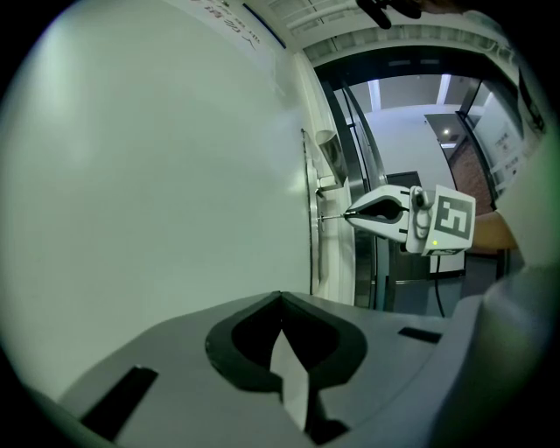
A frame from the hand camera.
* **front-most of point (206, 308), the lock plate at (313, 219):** point (206, 308)
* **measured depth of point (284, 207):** 16.3 cm
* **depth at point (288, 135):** 19.3 cm
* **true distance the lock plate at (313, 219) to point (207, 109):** 20.2 cm
